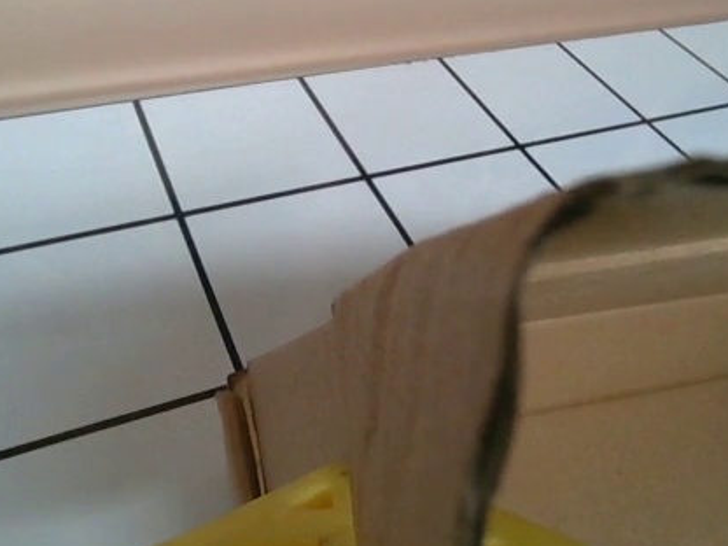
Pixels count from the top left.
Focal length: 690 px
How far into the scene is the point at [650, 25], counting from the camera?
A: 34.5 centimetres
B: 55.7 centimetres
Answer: B
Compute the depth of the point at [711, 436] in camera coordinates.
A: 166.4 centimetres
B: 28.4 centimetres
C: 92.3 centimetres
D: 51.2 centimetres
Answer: B
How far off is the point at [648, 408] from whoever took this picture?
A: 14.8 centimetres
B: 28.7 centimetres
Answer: B
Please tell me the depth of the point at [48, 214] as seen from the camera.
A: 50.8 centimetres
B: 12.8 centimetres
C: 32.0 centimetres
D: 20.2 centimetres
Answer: C
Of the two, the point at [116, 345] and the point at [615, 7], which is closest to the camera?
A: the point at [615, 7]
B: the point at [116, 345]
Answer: B
